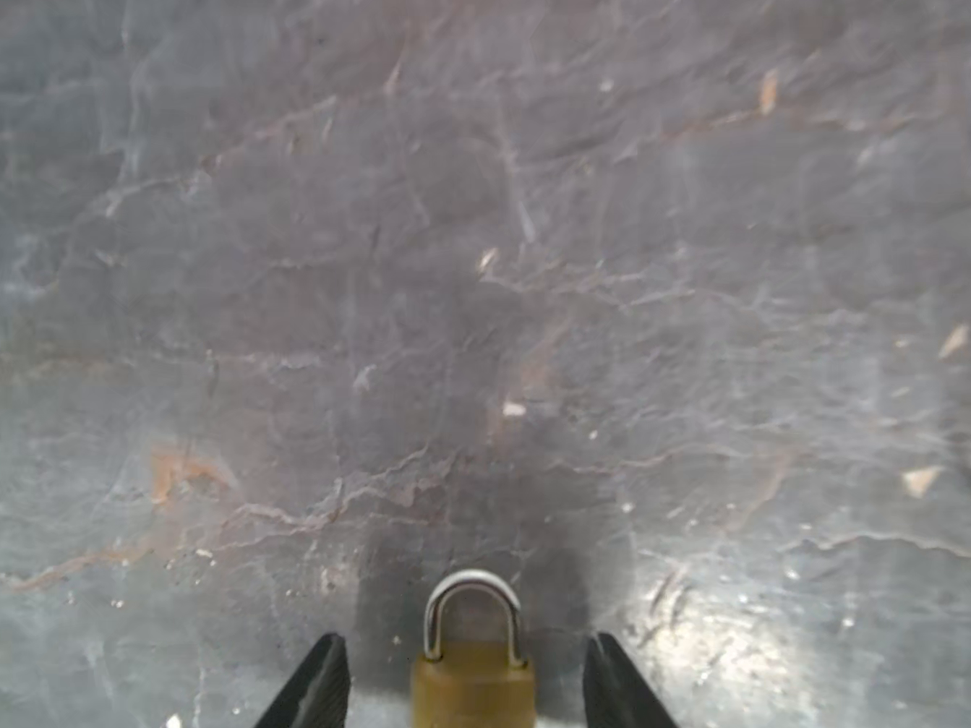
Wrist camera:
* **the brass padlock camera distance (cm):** 10
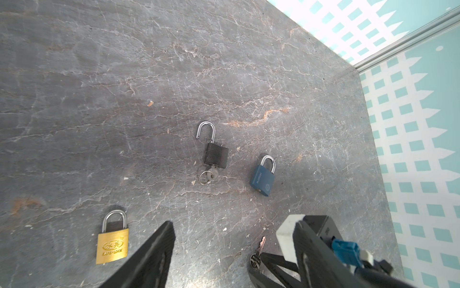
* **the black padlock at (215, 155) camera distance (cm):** 23
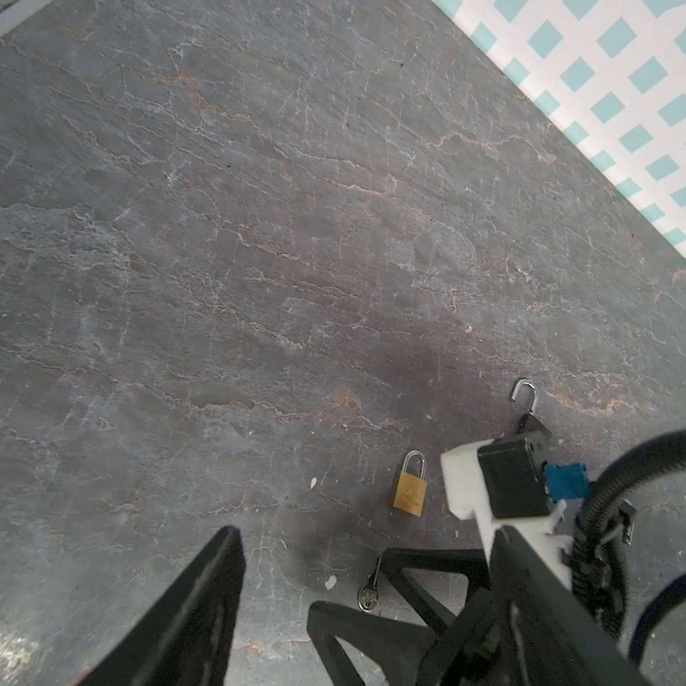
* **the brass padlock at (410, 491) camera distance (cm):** 28
